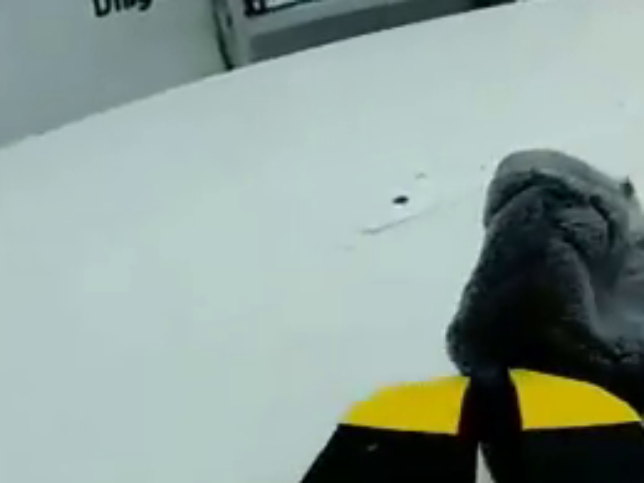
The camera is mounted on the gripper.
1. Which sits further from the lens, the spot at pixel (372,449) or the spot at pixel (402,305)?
the spot at pixel (402,305)
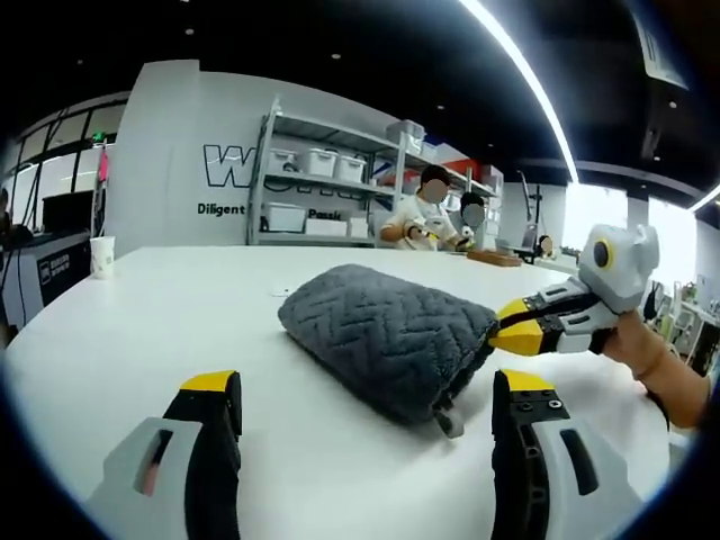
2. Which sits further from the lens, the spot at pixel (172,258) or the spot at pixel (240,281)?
the spot at pixel (172,258)
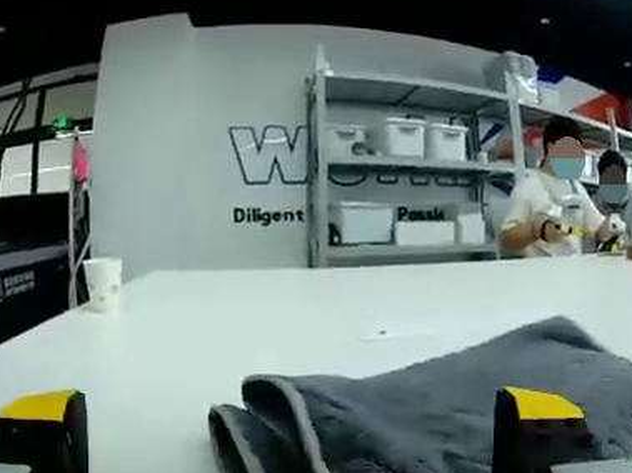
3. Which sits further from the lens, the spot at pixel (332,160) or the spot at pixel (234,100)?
the spot at pixel (234,100)
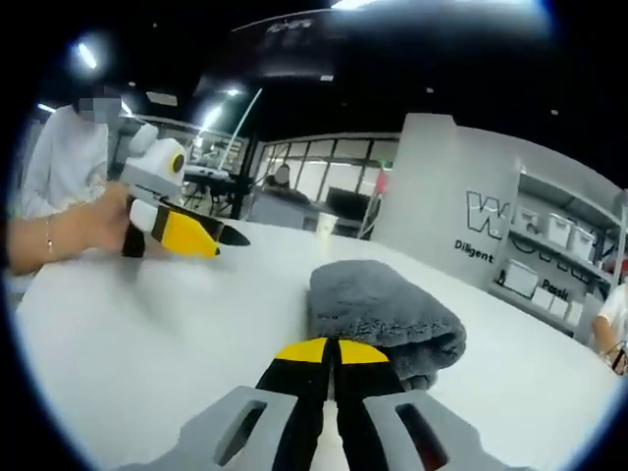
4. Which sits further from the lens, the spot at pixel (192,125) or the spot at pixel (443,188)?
the spot at pixel (192,125)
